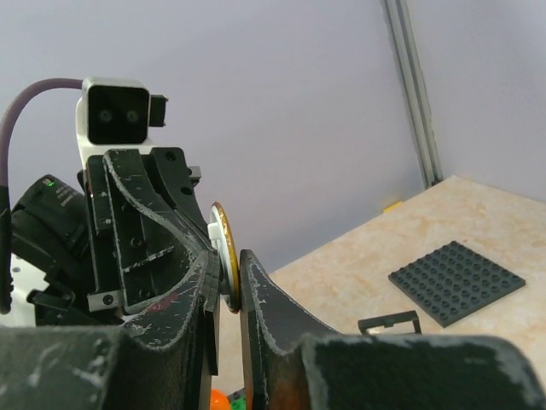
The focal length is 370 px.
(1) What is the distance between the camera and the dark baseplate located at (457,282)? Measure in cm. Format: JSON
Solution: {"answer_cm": 55.7}
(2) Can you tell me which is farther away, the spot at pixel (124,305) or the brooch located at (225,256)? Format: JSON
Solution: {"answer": "spot at pixel (124,305)"}
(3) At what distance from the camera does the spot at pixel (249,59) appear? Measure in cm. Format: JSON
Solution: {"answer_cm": 66.9}
